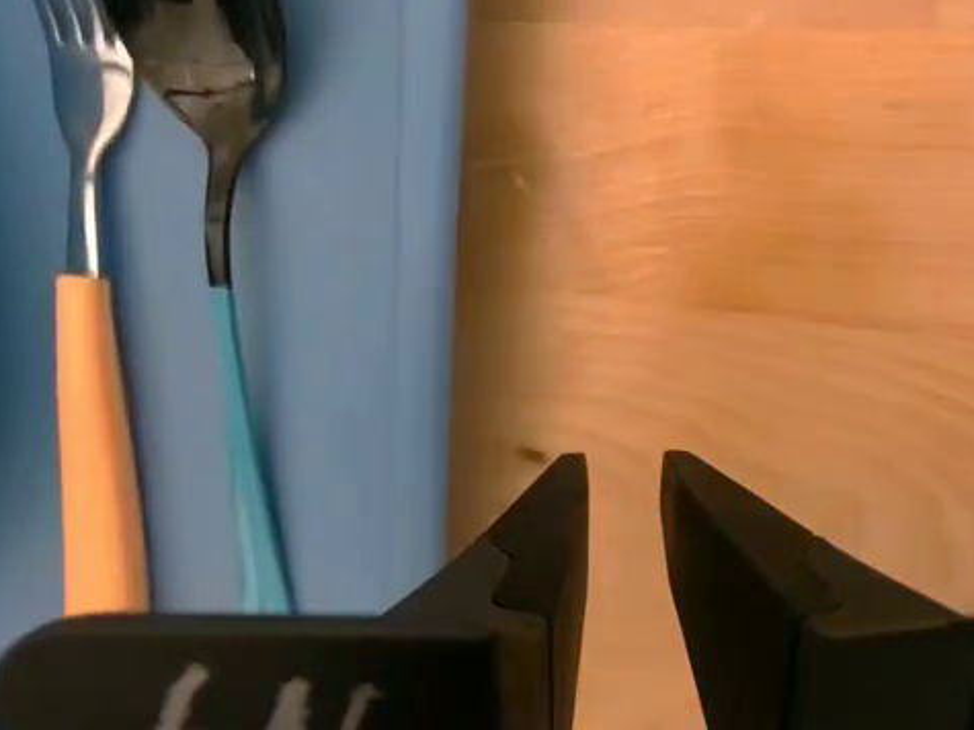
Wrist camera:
1. What's the forward offset of the orange-handled fork at pixel (83, 402) from the fingertips along the tool axis? Report lengths in cm.
4.3 centimeters
2. sideways offset the orange-handled fork at pixel (83, 402) vs gripper
Report lengths in cm.
Left: 12.1 centimeters
